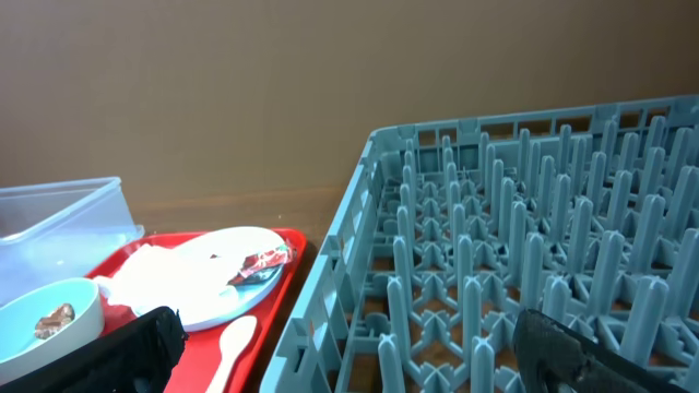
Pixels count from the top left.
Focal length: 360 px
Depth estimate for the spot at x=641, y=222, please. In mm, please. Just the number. 329
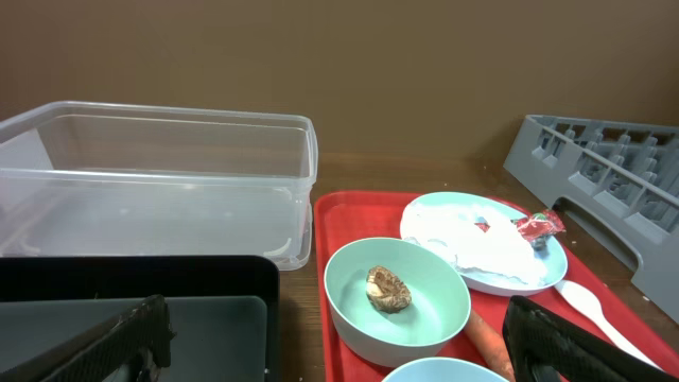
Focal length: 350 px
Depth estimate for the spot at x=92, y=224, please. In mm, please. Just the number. 313
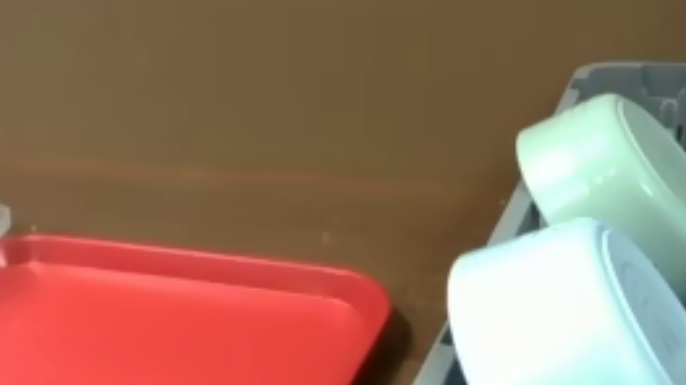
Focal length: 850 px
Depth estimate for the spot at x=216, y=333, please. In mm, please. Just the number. 483
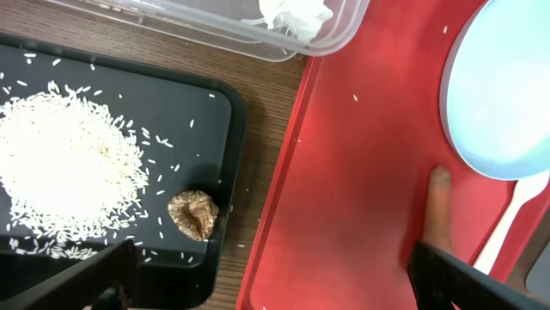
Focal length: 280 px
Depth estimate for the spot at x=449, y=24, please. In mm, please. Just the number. 232
